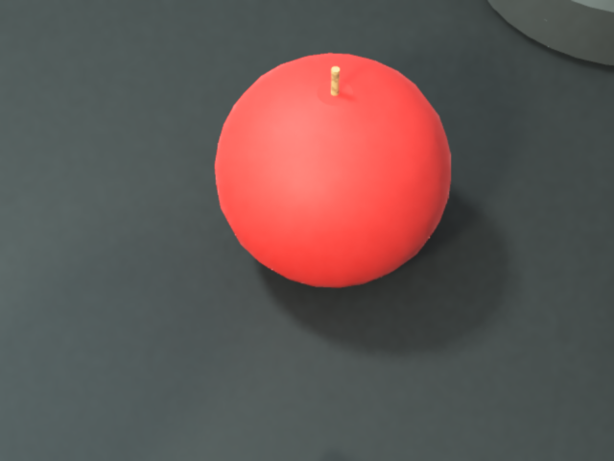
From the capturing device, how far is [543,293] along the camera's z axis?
0.42 m

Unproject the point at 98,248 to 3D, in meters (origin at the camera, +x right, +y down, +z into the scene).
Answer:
(-0.075, 0.006, 0.437)

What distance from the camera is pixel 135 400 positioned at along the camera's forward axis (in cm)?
39.8

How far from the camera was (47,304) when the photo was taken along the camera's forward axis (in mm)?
422

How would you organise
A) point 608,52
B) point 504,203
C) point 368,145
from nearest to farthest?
point 368,145, point 504,203, point 608,52

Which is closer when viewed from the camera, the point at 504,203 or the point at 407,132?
the point at 407,132

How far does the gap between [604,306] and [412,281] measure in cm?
6.7

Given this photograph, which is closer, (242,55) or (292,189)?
(292,189)

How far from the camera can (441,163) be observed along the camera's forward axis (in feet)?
1.29

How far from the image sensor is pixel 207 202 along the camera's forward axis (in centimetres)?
45.1

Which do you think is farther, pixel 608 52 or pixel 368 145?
pixel 608 52

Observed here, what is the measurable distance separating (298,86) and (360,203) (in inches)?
1.71

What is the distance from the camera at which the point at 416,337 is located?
41.3cm

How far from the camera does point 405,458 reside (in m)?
0.38

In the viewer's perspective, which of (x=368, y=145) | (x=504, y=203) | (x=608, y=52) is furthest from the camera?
(x=608, y=52)

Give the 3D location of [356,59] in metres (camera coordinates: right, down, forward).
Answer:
(0.016, -0.057, 0.401)

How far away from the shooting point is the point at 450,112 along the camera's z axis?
0.48 metres

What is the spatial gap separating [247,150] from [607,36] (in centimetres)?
17.6

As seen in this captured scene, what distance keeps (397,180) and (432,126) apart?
26mm

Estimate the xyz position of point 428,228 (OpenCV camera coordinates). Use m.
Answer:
(0.040, -0.001, 0.396)

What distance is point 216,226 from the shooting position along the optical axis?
444 mm

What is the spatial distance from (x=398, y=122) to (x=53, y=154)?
0.15 m
